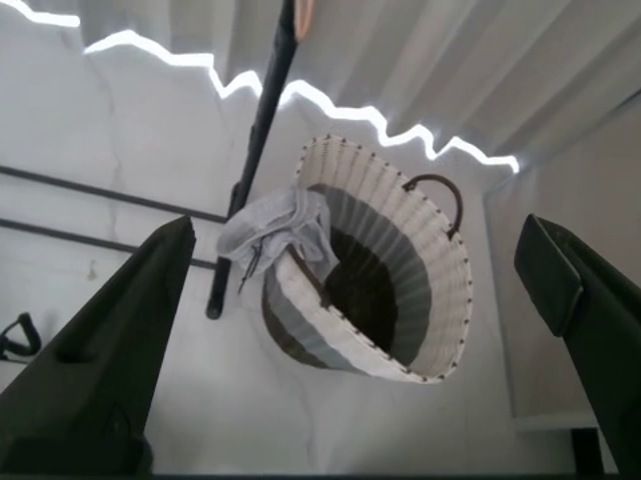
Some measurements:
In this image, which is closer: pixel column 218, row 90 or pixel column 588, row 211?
pixel column 588, row 211
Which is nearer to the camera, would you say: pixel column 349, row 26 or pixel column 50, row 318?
pixel column 50, row 318
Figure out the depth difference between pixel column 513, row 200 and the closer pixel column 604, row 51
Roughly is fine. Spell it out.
twenty-four centimetres
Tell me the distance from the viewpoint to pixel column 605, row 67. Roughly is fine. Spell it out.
one hundred twenty-nine centimetres
